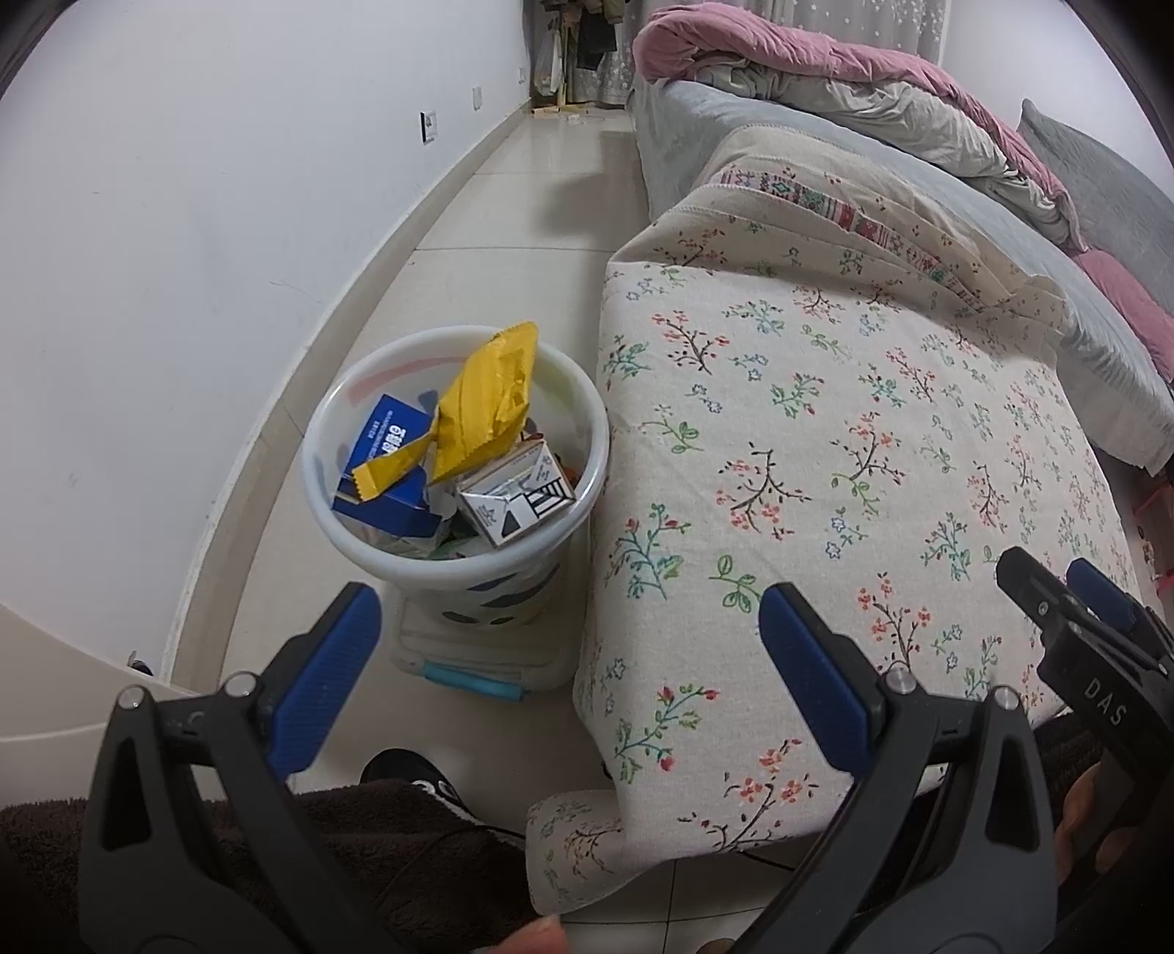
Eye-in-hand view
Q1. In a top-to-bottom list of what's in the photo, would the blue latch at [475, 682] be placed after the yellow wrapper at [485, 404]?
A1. Yes.

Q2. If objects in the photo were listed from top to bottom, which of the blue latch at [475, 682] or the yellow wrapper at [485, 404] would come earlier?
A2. The yellow wrapper.

